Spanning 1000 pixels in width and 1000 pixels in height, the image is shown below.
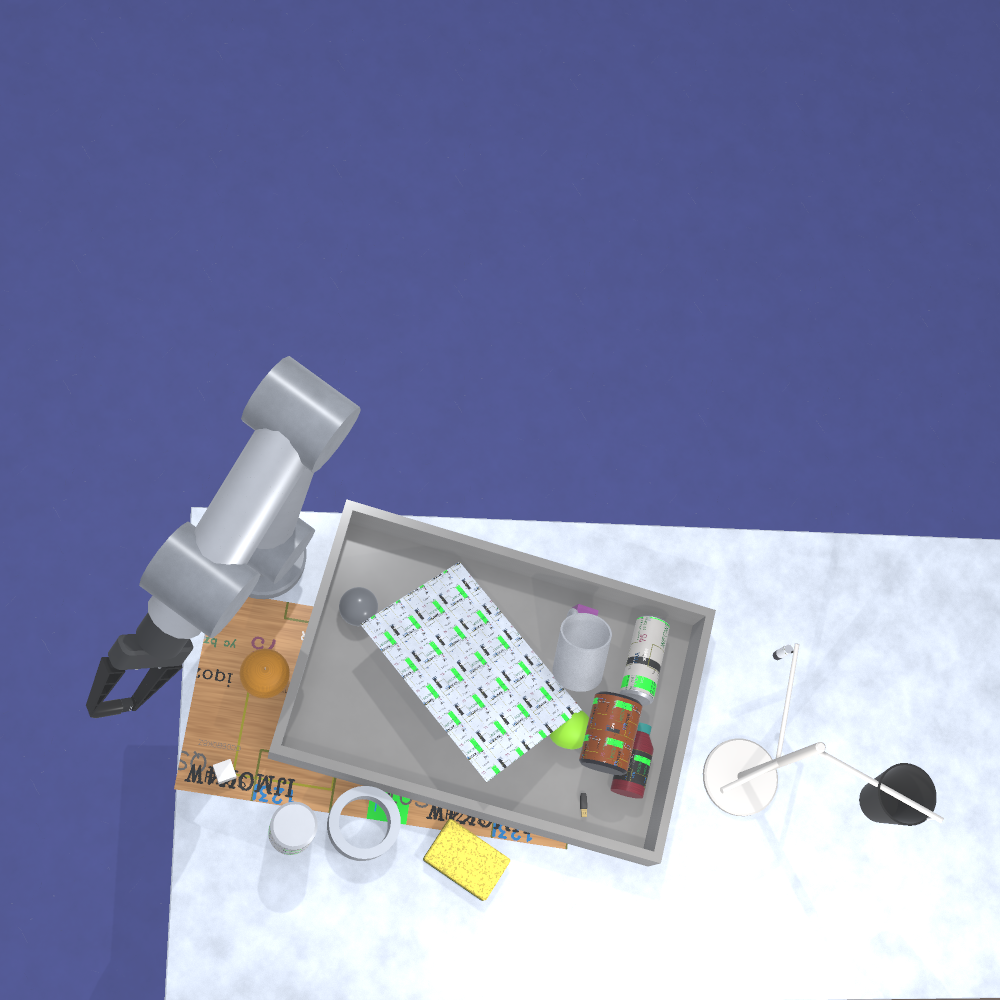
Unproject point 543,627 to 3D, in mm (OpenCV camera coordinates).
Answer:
(69, 201, 2419)

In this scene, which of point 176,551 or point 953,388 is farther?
point 953,388

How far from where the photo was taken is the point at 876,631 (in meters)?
2.515

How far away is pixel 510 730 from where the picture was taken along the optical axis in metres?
2.266

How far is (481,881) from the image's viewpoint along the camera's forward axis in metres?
2.266

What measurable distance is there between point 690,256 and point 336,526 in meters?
1.455

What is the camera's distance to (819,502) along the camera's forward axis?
3.415 metres

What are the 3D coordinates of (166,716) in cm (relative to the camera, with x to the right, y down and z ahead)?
(-66.1, 42.9, 304.3)

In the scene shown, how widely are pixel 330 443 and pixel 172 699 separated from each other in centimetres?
134.3

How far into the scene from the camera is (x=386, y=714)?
7.669 feet

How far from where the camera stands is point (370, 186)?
3455 mm

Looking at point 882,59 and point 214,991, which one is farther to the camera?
point 882,59

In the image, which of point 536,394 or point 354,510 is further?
point 536,394

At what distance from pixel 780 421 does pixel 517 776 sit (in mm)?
1401

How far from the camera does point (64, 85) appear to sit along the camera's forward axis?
3.401m

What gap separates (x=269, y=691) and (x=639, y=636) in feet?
1.880

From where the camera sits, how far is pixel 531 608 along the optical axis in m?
2.424
